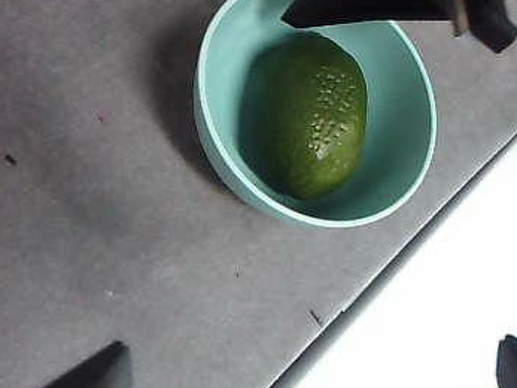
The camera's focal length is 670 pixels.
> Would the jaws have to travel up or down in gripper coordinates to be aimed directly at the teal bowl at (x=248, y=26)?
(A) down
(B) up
(B)
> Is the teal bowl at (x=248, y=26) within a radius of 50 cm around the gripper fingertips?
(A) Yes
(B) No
(A)
